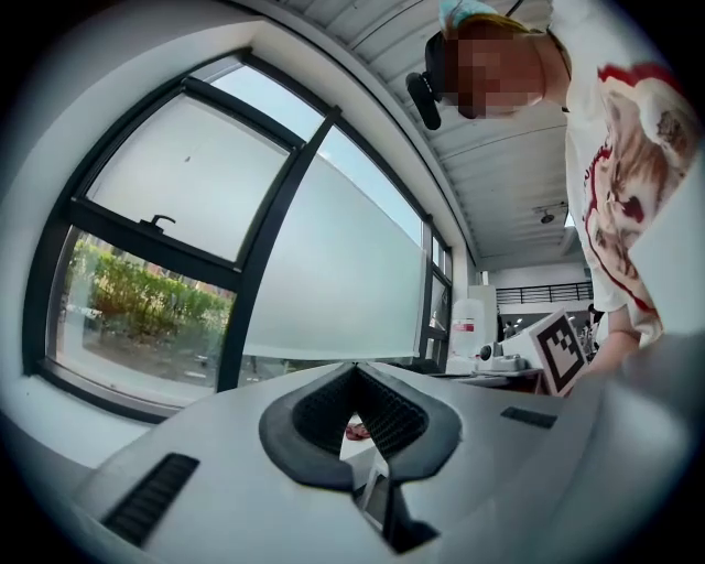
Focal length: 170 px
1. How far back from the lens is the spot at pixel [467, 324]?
110.0 centimeters.
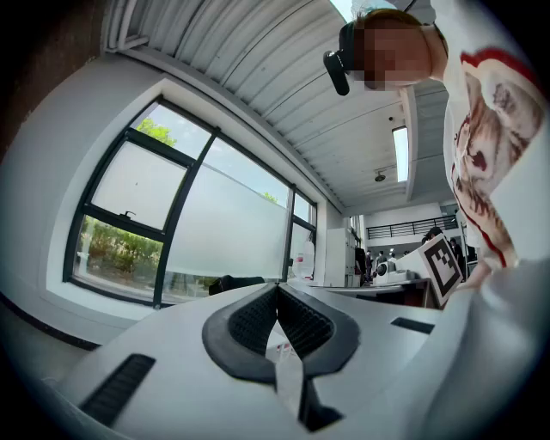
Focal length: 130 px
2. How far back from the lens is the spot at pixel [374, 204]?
308.5 centimeters.
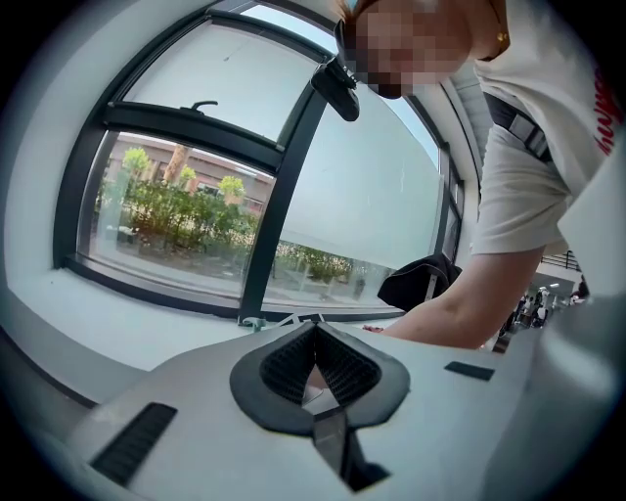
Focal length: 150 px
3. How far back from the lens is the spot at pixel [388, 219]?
93.5 centimeters.
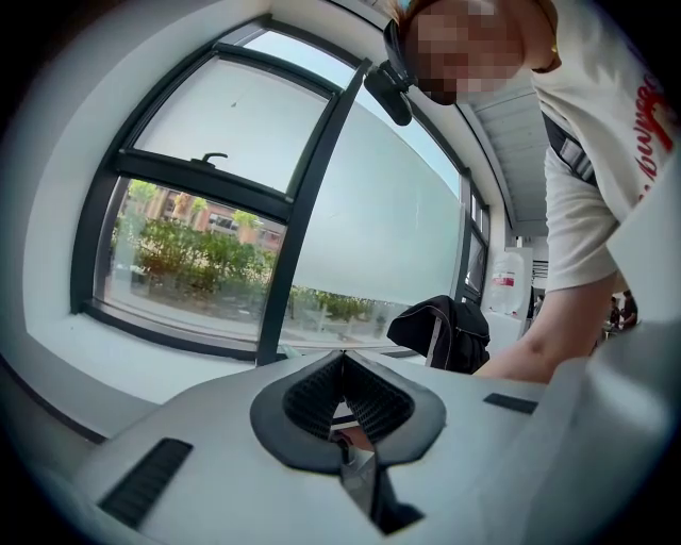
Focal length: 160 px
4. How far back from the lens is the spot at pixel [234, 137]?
48.4 centimeters.
